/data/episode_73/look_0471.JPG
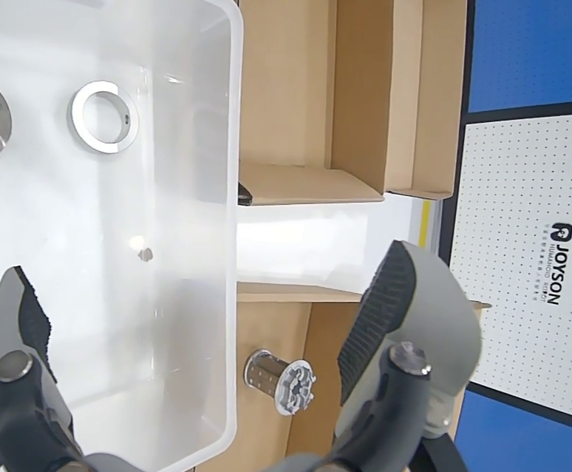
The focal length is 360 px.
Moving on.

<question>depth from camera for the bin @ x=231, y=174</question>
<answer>Its depth is about 0.226 m.</answer>
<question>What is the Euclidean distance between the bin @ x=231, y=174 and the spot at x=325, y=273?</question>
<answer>Just about 0.281 m.</answer>
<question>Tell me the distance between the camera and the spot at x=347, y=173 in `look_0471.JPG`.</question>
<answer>About 0.431 m.</answer>
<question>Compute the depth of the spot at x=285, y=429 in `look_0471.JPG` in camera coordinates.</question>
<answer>0.450 m.</answer>
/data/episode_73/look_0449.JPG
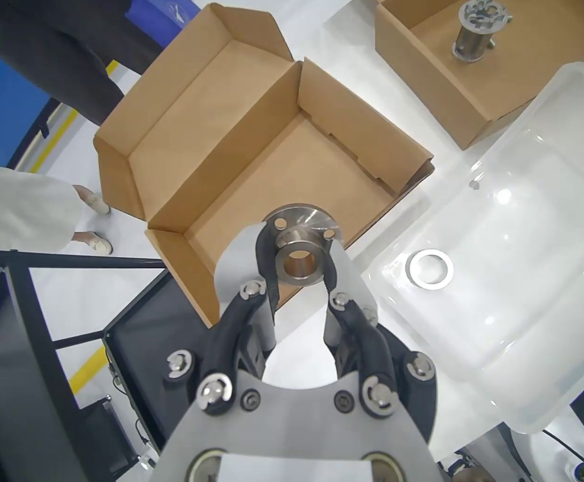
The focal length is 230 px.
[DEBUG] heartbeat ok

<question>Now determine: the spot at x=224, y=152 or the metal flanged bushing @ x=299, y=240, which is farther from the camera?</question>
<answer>The spot at x=224, y=152 is farther.</answer>
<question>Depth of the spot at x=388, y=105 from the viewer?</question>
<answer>About 0.317 m from the camera.</answer>
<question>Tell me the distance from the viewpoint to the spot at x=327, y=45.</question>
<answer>0.349 m from the camera.</answer>
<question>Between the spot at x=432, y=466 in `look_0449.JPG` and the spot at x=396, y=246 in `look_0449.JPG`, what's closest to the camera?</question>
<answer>Should be the spot at x=432, y=466 in `look_0449.JPG`.</answer>
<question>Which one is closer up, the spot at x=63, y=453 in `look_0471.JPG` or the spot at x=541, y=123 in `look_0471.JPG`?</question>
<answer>That's the spot at x=63, y=453 in `look_0471.JPG`.</answer>
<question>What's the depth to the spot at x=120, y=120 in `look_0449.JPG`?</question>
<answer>About 0.387 m from the camera.</answer>
